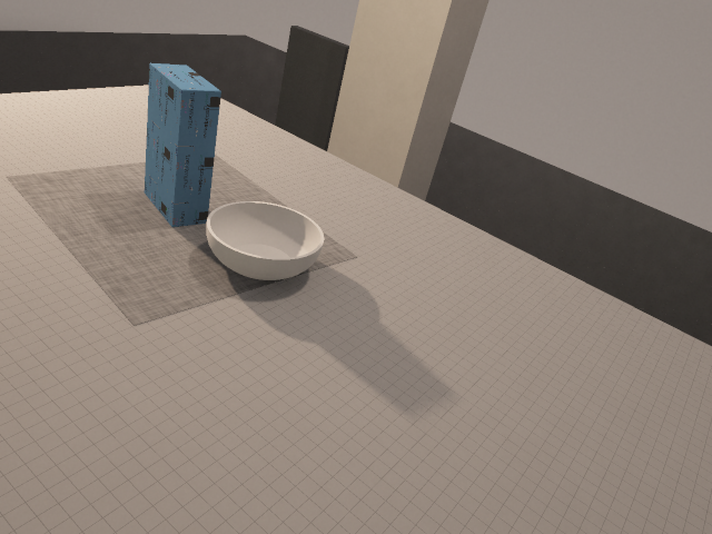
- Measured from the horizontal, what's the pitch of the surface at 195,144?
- roughly 90 degrees
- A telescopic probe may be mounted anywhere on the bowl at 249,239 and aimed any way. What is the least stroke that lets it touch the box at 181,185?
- roughly 47 millimeters
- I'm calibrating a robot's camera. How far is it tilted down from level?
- roughly 30 degrees
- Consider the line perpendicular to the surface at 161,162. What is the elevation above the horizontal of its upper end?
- roughly 0 degrees
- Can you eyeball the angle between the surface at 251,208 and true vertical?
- roughly 8 degrees
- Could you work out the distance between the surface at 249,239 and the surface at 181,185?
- roughly 127 millimeters
